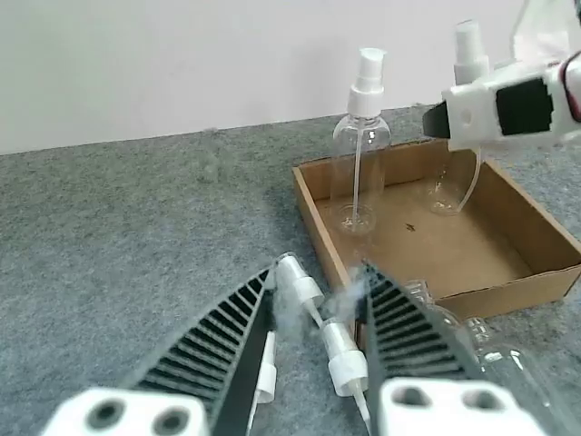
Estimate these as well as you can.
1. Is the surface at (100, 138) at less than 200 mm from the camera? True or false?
False.
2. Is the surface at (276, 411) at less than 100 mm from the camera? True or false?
False.
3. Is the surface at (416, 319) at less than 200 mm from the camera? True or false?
True.
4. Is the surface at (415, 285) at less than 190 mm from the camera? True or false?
False.
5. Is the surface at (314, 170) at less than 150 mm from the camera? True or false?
False.
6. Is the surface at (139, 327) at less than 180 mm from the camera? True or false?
False.
